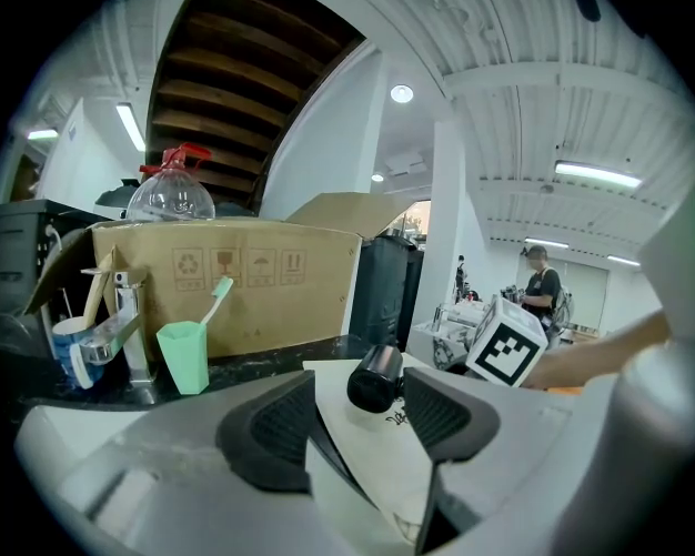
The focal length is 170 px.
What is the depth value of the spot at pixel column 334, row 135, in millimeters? 858 millimeters
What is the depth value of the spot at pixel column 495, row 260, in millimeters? 3601 millimeters
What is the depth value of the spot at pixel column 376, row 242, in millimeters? 941 millimeters
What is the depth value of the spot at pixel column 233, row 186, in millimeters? 1533 millimeters
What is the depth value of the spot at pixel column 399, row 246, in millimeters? 1056 millimeters
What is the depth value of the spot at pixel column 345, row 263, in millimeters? 398 millimeters
